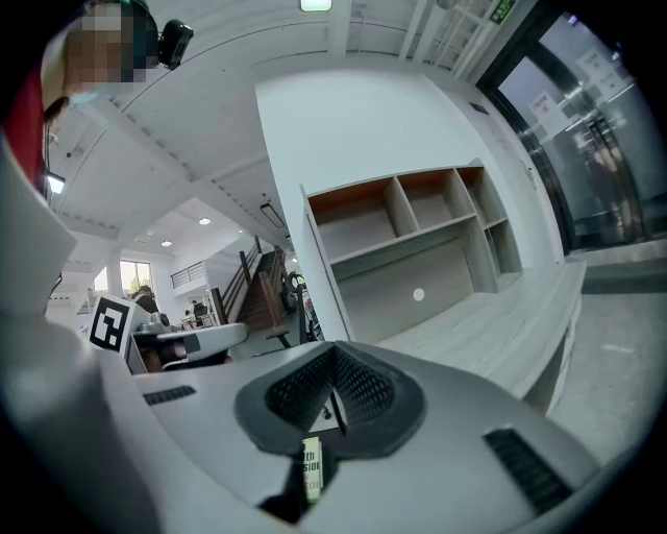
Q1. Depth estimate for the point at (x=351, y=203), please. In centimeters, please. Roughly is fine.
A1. That's 59 centimeters.

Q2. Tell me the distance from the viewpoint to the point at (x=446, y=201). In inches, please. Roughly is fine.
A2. Approximately 24 inches.

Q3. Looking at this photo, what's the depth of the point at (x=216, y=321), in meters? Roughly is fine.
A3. Roughly 3.15 meters from the viewpoint.

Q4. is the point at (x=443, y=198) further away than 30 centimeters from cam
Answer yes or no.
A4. yes

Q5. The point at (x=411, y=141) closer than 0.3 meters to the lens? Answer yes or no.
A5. no

